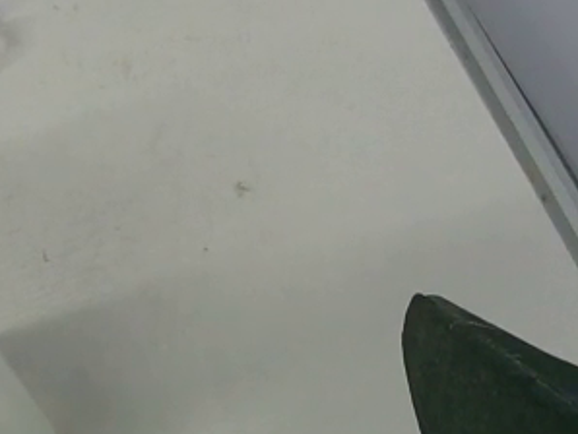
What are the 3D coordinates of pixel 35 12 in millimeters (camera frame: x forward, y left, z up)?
(606, 208, 169)

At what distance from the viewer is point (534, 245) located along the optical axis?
1.677 ft

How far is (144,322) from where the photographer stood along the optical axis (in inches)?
19.48

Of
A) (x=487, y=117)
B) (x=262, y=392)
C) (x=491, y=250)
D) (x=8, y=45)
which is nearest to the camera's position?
(x=262, y=392)

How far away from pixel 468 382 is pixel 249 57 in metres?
0.487

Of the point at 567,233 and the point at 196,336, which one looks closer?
the point at 196,336

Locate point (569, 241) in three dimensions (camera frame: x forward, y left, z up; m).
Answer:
(0.520, -0.180, -0.016)

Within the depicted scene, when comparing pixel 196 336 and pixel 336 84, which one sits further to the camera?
pixel 336 84

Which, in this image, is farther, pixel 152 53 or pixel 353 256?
pixel 152 53

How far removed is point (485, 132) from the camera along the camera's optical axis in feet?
1.796

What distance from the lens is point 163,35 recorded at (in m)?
0.593

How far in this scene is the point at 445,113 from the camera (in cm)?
55.5

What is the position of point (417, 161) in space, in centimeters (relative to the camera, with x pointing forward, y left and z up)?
(53.9, -8.7, 3.8)

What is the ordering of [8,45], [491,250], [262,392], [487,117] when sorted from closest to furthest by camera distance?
[262,392]
[491,250]
[487,117]
[8,45]

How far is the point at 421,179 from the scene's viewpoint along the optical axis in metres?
0.534

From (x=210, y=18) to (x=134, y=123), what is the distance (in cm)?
10.9

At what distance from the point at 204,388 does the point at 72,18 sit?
322mm

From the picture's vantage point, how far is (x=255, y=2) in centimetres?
60.4

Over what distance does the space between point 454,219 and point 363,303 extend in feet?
0.276

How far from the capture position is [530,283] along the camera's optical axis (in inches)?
19.72

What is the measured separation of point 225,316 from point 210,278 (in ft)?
0.096

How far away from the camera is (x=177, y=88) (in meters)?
0.572

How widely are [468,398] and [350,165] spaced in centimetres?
42.5
